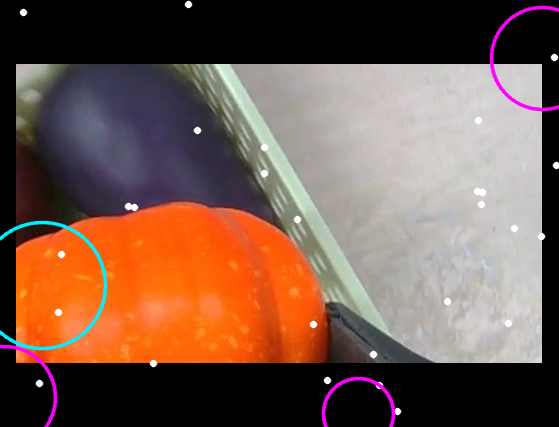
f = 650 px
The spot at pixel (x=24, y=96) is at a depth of 27.9 cm.
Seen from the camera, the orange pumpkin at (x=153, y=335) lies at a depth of 11.2 cm.
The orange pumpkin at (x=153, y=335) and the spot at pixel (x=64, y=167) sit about 17.1 cm from each other.
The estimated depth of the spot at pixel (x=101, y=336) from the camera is 11.0 cm.
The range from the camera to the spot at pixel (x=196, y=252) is 12.4 cm.
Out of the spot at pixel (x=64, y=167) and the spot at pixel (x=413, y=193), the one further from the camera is the spot at pixel (x=413, y=193).
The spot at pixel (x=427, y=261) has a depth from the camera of 32.7 cm.
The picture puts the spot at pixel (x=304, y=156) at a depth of 33.4 cm.
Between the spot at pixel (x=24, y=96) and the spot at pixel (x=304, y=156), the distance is 14.1 cm.
